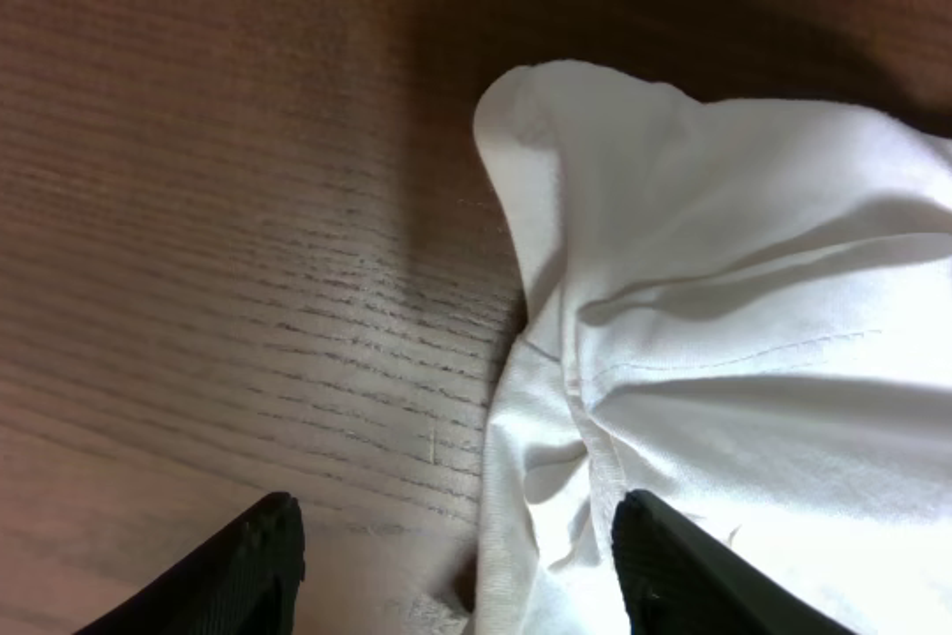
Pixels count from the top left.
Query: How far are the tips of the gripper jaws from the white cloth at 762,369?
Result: 8.4 centimetres
